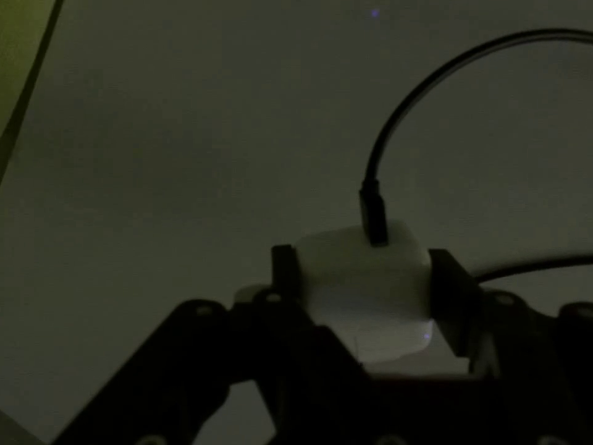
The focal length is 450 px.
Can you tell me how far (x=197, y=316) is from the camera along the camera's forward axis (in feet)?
0.369

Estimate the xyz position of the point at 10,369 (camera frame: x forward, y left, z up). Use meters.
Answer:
(0.361, 0.232, -0.120)

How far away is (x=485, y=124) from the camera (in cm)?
20.5

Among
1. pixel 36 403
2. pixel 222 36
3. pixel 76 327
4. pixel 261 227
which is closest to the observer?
pixel 222 36

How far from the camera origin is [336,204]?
9.33 inches

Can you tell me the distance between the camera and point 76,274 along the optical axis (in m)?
0.302

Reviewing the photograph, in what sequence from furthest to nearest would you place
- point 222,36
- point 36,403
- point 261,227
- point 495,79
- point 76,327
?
point 36,403
point 76,327
point 261,227
point 222,36
point 495,79

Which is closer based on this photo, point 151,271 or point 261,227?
point 261,227

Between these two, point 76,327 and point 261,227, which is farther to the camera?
point 76,327

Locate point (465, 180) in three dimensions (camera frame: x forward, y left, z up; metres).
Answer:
(0.216, -0.079, 0.020)

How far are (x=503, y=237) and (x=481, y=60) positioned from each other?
83 mm

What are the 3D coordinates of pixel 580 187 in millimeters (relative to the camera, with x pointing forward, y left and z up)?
(204, -125, 15)

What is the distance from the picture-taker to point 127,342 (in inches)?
12.39

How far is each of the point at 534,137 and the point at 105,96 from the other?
0.216m

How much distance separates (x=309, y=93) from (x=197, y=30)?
0.063 m

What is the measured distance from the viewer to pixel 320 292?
146 mm

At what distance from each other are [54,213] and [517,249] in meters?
0.271

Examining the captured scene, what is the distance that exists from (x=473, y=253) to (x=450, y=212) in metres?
0.025

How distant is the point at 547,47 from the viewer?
0.617 ft

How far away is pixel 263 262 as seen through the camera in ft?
0.857

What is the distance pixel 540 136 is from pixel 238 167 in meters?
0.144

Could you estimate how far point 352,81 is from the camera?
0.212 meters

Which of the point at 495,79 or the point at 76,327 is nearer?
the point at 495,79
